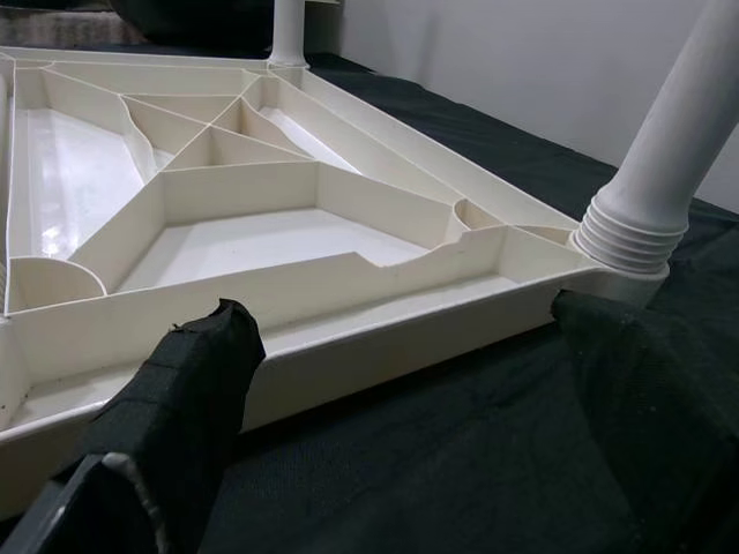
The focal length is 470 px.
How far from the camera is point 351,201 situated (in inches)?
12.49

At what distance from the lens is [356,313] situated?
23.0 cm

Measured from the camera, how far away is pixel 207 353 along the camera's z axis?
0.08 m

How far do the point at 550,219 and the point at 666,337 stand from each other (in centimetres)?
23.6

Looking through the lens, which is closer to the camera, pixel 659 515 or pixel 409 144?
pixel 659 515

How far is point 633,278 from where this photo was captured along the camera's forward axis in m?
0.25

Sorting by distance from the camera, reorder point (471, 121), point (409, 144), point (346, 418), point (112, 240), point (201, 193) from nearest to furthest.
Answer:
point (346, 418), point (112, 240), point (201, 193), point (409, 144), point (471, 121)

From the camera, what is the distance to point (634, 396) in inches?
2.93

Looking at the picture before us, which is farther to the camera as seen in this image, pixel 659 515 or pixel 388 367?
pixel 388 367

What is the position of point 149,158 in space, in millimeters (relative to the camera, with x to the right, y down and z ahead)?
(-144, -76, 303)

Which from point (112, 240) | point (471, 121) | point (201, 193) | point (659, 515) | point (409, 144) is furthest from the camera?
point (471, 121)

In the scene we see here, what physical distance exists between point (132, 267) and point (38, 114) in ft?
0.81

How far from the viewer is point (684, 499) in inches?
2.52

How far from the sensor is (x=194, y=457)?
69 mm

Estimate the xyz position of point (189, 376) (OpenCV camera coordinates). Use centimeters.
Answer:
(-2.7, 1.5, 7.0)

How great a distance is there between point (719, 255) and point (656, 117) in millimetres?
203

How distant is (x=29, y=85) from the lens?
39.6 cm

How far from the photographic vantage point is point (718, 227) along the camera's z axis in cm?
42.4

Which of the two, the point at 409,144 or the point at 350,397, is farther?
the point at 409,144

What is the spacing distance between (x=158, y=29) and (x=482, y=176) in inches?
27.70

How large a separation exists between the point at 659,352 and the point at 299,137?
0.42 meters

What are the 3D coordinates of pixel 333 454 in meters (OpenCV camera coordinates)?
(-0.014, 0.062, 0.164)

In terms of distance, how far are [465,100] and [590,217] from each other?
0.52 metres
